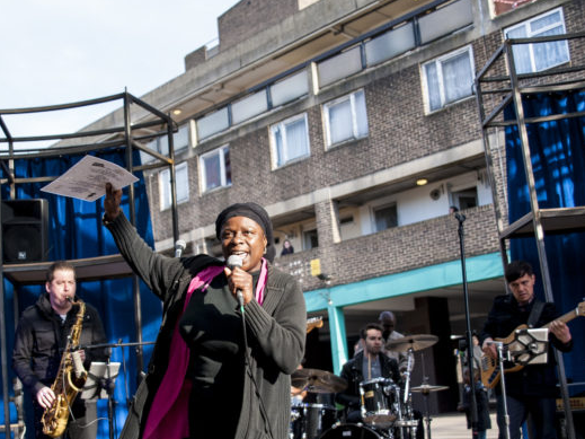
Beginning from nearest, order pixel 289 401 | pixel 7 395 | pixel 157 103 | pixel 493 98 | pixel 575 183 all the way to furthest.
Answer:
pixel 289 401, pixel 7 395, pixel 575 183, pixel 493 98, pixel 157 103

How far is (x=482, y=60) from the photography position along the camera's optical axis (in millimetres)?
17912

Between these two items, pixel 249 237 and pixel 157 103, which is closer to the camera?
pixel 249 237

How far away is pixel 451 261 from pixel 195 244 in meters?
8.62

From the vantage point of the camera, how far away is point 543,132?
8532mm

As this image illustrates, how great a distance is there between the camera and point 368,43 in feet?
67.1

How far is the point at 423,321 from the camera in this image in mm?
21077

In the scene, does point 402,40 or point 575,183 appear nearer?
point 575,183

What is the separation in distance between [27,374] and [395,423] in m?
3.18

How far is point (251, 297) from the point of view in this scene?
2.66 m

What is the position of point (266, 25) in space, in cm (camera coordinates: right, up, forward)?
(-98, 700, 2691)

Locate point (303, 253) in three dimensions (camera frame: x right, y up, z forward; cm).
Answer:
(31, -101, 2128)

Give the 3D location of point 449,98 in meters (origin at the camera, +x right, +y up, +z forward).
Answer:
(3.81, 2.92, 18.37)

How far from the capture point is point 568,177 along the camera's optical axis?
27.4 feet

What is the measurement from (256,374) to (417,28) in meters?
17.7

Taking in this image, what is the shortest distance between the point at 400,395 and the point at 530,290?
5.07 feet

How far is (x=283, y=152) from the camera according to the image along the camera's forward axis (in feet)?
71.8

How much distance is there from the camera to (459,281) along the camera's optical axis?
17982mm

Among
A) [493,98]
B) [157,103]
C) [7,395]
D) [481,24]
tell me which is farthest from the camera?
[157,103]

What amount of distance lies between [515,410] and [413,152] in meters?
13.4

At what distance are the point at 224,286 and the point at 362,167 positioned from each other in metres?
17.1

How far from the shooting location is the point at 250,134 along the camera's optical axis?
22509 mm

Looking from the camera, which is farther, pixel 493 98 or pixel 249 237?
pixel 493 98
